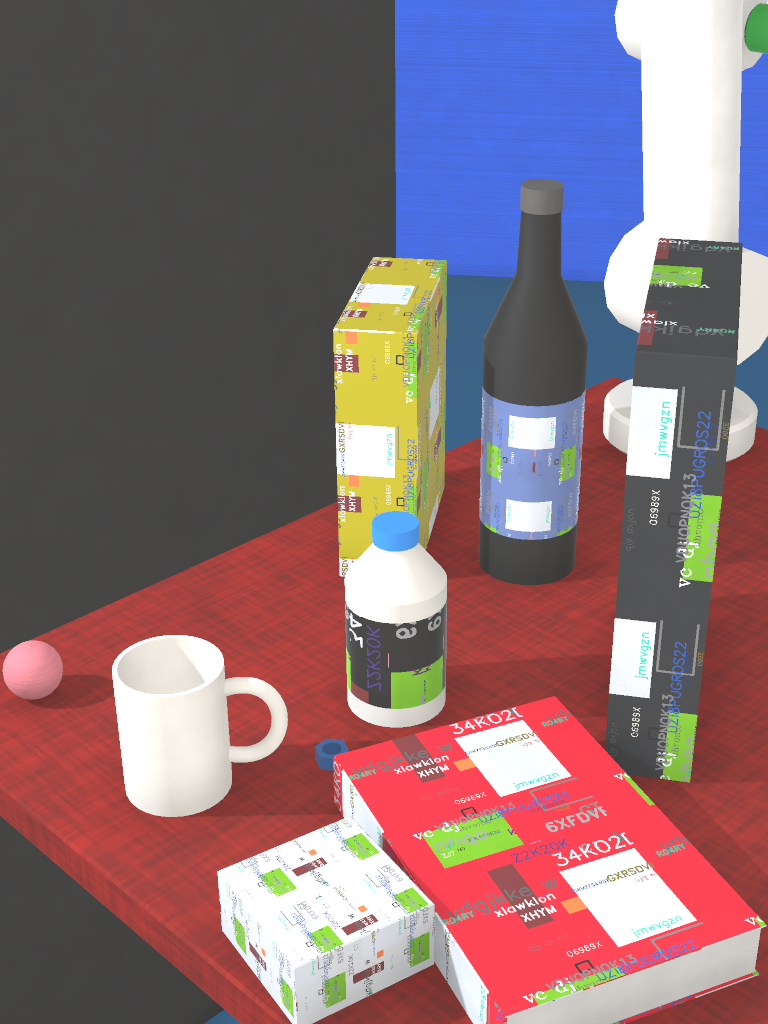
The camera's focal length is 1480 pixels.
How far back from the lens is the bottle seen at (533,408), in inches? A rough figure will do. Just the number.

42

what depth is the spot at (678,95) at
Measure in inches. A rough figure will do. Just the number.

46

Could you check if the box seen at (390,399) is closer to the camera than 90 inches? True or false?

true

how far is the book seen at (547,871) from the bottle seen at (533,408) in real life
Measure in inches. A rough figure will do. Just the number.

15

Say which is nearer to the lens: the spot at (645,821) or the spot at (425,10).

spot at (645,821)

